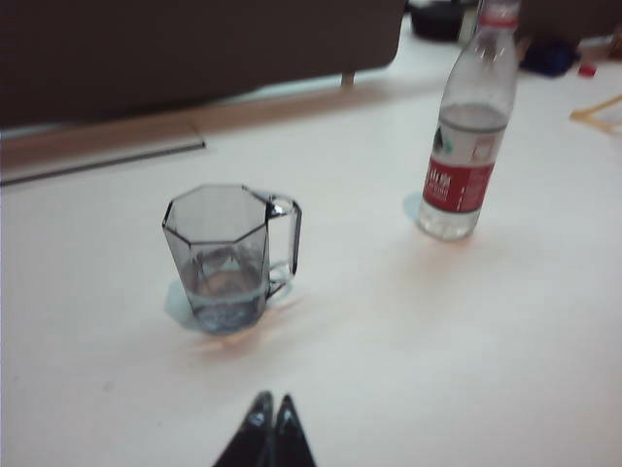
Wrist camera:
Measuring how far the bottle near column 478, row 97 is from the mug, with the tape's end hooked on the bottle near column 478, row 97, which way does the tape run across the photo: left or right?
Left.
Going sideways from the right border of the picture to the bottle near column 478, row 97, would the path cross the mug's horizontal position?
No.
